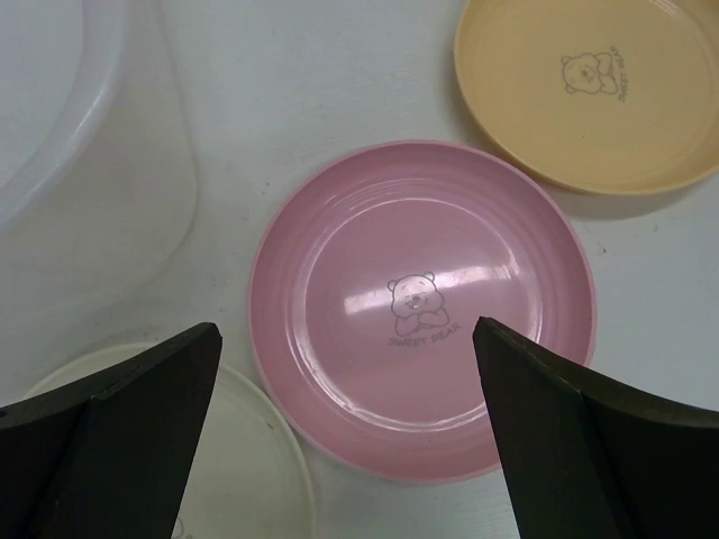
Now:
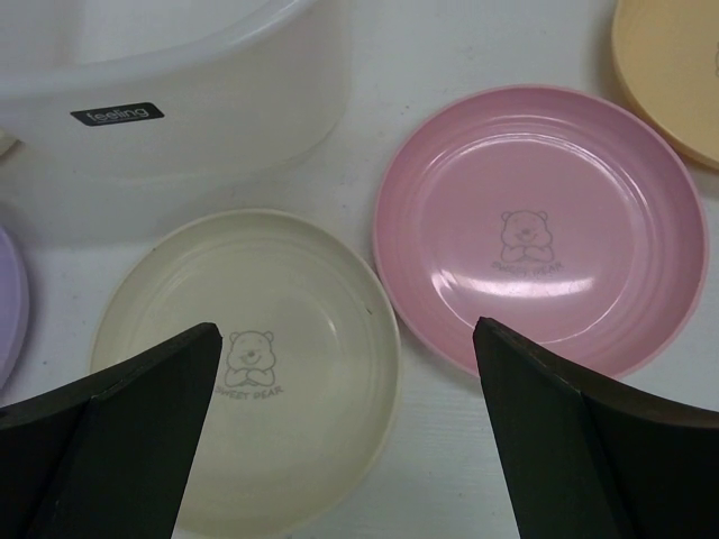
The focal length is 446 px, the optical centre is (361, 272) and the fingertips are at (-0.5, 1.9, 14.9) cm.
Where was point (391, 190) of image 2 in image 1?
[263, 288]
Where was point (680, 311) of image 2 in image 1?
[580, 355]
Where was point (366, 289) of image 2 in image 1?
[259, 403]
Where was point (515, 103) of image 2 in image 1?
[379, 164]
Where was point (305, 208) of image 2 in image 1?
[178, 322]
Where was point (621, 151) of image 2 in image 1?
[493, 196]
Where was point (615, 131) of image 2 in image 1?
[481, 178]
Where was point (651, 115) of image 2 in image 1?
[510, 152]
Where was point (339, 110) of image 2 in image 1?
[193, 204]
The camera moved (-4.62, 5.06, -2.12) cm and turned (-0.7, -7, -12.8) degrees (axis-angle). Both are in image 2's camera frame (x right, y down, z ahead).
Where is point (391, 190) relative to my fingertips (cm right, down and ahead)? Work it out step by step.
Match in image 1: (263, 288)
Lens distortion: small
Without the rotation = (263, 288) rotated by (0.7, 7, 12.8) degrees = (318, 267)
Parallax in y = 267 - 190 = 77 px
Pixels from centre = 267 - 272 = -5 px
Depth = (focal length * move down - pixels from centre * move ahead) / parallax = (446 * 5.06 - (-5) * (-2.12)) / 77 = (2256.76 - 10.6) / 77 = 2246.16 / 77 = 29.2 cm
Right of the camera = (x - centre x) * depth / focal length = (391 - 361) * 29.2 / 446 = 2.0 cm
Down from the camera = (y - centre y) * depth / focal length = (190 - 272) * 29.2 / 446 = -5.4 cm
From the fingertips = (right, down, depth) - fingertips = (2.0, -5.4, 29.2) - (-0.5, 1.9, 14.9) = (2.5, -7.3, 14.3) cm
If I closed now, would that point be between the fingertips? no
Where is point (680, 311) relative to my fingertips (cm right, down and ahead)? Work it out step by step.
Match in image 1: (580, 355)
Lens distortion: small
Without the rotation = (580, 355) rotated by (0.7, 7, 12.8) degrees = (625, 411)
Parallax in y = 411 - 311 = 100 px
Pixels from centre = 411 - 272 = 139 px
Depth = (focal length * move down - pixels from centre * move ahead) / parallax = (446 * 5.06 - 139 * (-2.12)) / 100 = (2256.76 - (-294.68)) / 100 = 2551.44 / 100 = 25.5 cm
Right of the camera: about 18.5 cm
Down from the camera: about 2.3 cm
From the fingertips = (right, down, depth) - fingertips = (18.5, 2.3, 25.5) - (-0.5, 1.9, 14.9) = (19.0, 0.4, 10.6) cm
If I closed now, would that point be between the fingertips? no
